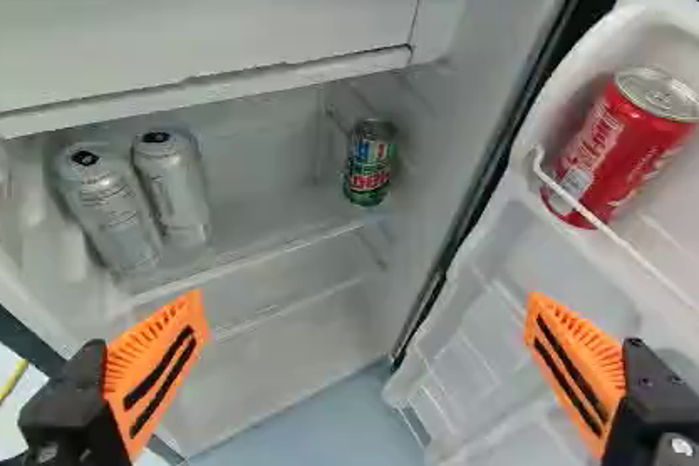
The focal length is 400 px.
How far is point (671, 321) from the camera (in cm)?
25.4
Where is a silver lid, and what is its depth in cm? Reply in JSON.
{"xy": [654, 89], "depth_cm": 24.3}
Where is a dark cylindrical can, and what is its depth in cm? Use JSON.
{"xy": [639, 123], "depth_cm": 23.5}
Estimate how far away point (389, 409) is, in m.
0.76
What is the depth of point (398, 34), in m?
0.37
